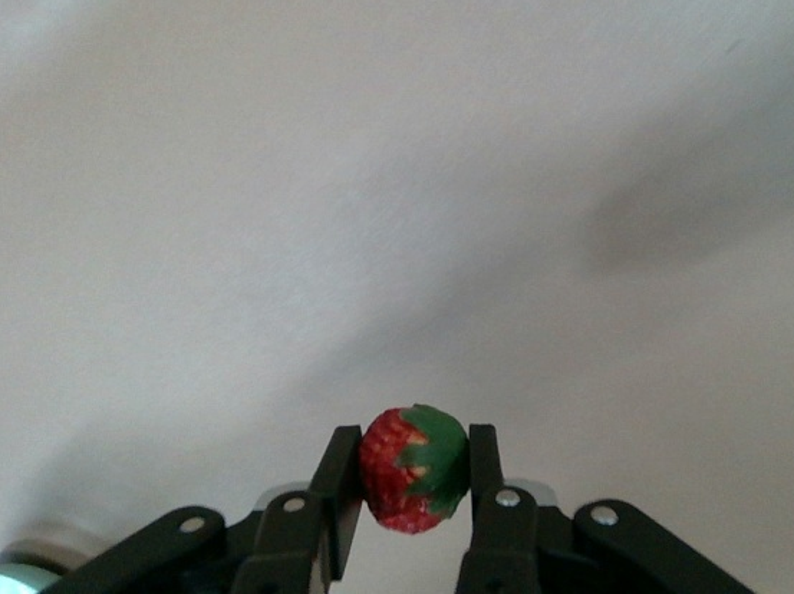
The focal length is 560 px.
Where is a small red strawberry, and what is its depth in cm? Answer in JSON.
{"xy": [414, 471], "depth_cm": 13.8}
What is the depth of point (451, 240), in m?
0.264
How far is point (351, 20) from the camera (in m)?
0.243
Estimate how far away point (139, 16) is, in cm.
27.0
